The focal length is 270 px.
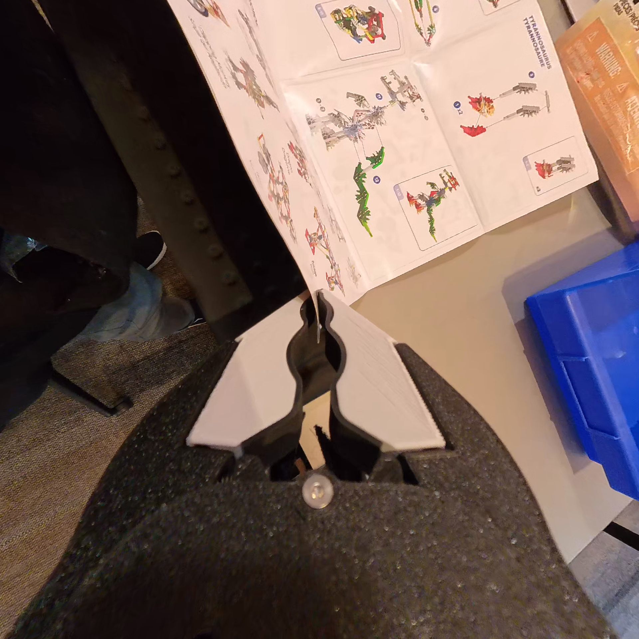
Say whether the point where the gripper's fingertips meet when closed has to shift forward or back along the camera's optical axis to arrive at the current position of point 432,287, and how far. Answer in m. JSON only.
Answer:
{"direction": "forward", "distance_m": 0.104}

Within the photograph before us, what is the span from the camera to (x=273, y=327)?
104 millimetres

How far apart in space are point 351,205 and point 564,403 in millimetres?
305

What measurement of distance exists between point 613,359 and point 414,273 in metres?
0.261

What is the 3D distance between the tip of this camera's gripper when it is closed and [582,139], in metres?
0.341

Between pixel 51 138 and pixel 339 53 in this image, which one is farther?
pixel 339 53

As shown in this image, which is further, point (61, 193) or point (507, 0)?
point (507, 0)

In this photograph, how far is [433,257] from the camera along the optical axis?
0.253m

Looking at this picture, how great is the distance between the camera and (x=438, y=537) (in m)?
0.045

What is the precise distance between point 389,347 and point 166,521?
74mm

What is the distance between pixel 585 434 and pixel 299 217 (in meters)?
0.352

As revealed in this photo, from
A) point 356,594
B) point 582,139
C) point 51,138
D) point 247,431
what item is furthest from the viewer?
point 582,139

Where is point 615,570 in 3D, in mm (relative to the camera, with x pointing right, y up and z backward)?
(1663, -1414, -1508)

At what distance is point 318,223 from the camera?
174 millimetres

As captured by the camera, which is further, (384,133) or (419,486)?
(384,133)

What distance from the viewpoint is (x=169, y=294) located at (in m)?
1.087

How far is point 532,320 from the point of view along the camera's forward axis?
0.926ft

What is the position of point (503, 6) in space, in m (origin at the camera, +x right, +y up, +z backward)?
(0.198, 0.336, -0.288)

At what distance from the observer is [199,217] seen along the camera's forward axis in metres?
0.195

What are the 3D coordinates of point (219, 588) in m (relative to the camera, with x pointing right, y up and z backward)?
(-0.015, -0.040, -0.040)

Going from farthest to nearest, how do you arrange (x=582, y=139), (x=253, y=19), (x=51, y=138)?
(x=582, y=139), (x=253, y=19), (x=51, y=138)

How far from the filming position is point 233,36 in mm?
136

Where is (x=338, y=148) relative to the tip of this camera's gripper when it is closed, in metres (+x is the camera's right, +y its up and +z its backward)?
(0.017, 0.136, -0.085)

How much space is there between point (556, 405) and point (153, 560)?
14.60 inches

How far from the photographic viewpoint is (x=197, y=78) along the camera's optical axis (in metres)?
0.199

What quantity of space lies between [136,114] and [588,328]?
1.291 ft

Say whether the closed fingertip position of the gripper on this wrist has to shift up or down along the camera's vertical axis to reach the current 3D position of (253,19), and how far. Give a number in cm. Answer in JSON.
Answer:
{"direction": "up", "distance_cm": 23.3}
